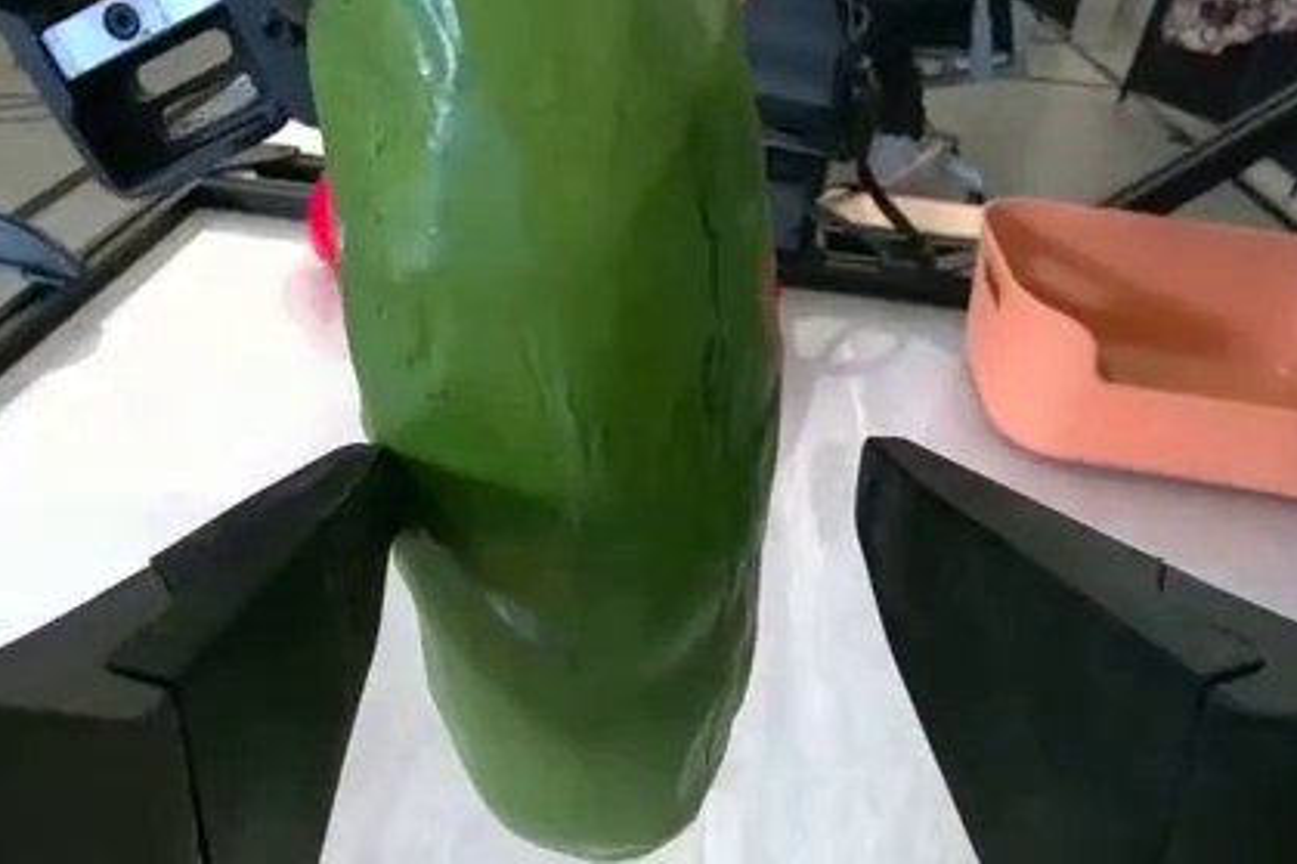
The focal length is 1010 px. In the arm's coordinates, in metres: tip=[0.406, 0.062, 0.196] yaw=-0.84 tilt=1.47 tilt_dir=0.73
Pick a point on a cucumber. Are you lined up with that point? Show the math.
Cucumber: at (527, 57)
Where the gripper would land, going straight down: (637, 489)
Error right in the picture ≈ -0.014 m
Error up in the picture ≈ -0.005 m, ignoring height (the point only appears above the landing spot because of the viewpoint)
Picture right, in the arm's axes = (cos(yaw), sin(yaw)) = (cos(-0.84), sin(-0.84)) = (0.667, -0.745)
Picture up, in the arm's axes = (-sin(yaw), cos(yaw)) = (0.745, 0.667)
Move = error right * picture right + error up * picture up = -0.014 * (0.667, -0.745) + (-0.005) * (0.745, 0.667) = (-0.013, 0.007) m
Target = tip + move = (0.406, 0.062) + (-0.013, 0.007) = (0.393, 0.069) m
Distance to move = sqrt((-0.013)^2 + 0.007^2) = 0.015 m
Lined up (within 0.02 m)? 0.015 < 0.02, so yes
